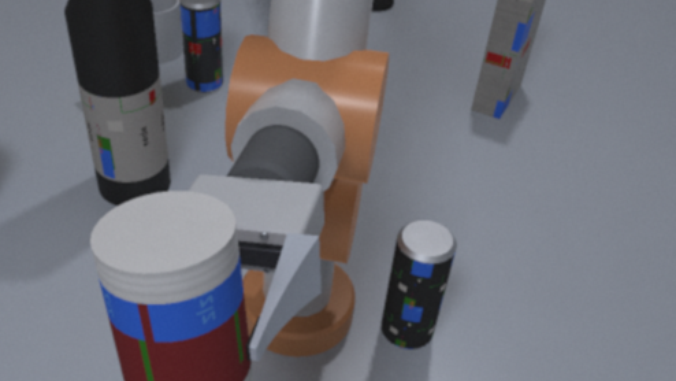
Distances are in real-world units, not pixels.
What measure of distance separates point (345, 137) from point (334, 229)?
16.2 centimetres

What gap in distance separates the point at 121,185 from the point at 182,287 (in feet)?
2.008

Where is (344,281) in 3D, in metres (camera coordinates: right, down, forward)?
(0.006, 0.092, 0.781)

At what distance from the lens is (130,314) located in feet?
0.956

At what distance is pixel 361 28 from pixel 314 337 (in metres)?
0.326

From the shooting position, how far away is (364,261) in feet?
2.797

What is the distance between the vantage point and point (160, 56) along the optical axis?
111.1cm

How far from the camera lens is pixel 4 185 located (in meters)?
0.900

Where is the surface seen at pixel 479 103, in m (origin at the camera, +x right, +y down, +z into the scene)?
(0.188, -0.115, 1.065)

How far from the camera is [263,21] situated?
1222 millimetres

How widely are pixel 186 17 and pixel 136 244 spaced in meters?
0.749

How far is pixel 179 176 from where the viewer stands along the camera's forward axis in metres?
0.935

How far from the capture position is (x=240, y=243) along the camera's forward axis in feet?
1.284

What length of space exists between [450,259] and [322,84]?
0.256 metres

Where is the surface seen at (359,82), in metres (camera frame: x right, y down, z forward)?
(0.013, -0.068, 0.496)

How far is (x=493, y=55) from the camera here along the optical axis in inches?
39.98

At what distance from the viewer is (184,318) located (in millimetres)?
292
